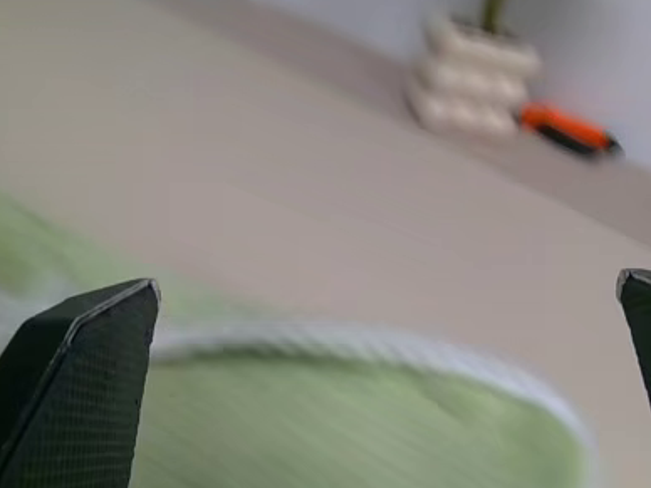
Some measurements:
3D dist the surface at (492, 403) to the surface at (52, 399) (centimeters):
20.3
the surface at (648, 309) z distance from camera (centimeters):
9.4
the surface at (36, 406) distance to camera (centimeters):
6.3
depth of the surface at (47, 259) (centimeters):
25.8
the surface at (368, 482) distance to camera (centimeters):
19.6
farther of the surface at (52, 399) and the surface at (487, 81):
surface at (487, 81)
